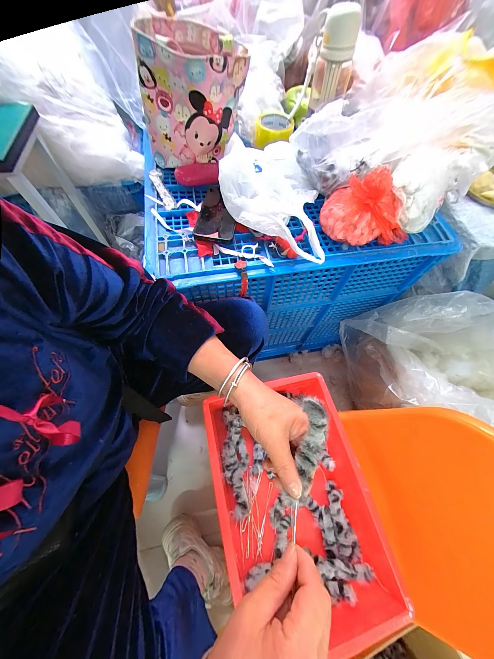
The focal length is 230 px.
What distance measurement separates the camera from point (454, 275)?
21.11 inches

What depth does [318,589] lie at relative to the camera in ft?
0.602

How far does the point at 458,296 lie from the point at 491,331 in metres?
0.117

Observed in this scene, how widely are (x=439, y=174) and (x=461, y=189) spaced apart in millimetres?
71

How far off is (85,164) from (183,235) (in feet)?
1.673

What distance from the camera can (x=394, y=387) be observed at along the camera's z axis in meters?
0.589

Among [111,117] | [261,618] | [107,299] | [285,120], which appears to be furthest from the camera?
[111,117]

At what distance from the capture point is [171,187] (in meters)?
0.536

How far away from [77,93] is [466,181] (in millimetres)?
972

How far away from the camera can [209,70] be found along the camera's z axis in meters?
0.428

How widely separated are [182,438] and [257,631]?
663 mm

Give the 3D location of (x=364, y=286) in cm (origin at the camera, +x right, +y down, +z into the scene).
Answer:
(29.3, -10.7, 56.6)

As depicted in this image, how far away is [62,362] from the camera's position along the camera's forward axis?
255 millimetres

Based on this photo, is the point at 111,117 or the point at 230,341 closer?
the point at 230,341

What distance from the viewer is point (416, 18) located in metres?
0.592

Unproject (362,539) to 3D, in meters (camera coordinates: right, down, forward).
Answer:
(0.205, 0.373, 0.404)

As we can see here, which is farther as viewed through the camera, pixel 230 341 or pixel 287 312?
pixel 287 312

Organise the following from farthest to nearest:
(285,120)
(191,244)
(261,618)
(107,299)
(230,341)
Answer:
1. (285,120)
2. (191,244)
3. (230,341)
4. (107,299)
5. (261,618)

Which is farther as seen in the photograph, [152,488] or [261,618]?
[152,488]

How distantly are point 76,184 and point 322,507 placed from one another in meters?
1.096

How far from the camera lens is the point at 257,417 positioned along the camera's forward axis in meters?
0.259

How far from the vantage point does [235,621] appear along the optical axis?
0.182 metres

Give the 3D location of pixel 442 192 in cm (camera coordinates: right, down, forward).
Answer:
(38.3, -26.9, 44.6)
